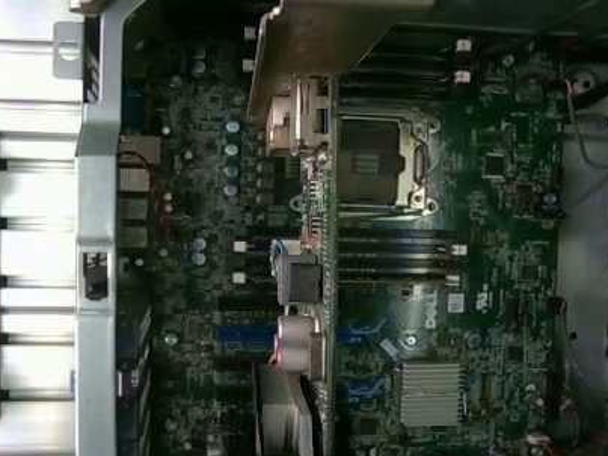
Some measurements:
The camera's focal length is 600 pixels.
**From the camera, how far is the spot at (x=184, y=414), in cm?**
It's 38.9 cm away.

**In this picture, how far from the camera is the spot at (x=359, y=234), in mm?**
Maybe 408 mm.

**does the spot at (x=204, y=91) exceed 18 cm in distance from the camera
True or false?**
True

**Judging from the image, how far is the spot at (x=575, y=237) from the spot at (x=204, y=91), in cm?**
Just about 28.6 cm.

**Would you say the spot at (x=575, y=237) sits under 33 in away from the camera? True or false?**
True

